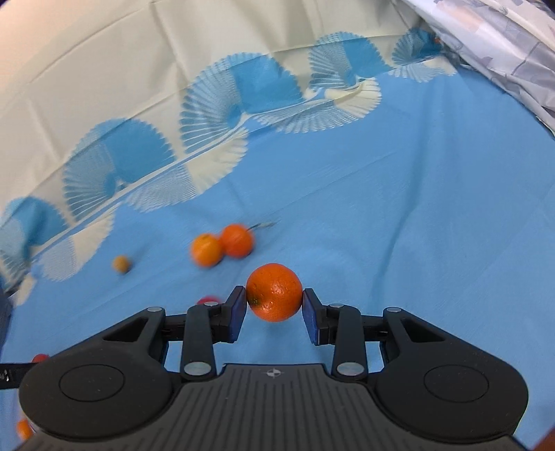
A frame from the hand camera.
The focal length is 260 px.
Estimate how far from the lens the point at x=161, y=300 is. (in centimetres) 27.4 centimeters
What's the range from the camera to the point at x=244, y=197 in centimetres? 34.4 centimeters
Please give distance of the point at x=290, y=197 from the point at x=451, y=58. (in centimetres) 65.0 centimeters
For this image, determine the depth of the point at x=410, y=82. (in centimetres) 41.5 centimeters
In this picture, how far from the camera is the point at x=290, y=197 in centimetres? 31.6 centimeters
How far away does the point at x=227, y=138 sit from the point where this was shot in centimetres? 45.7 centimeters
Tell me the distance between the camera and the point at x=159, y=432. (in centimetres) 3.4 centimeters
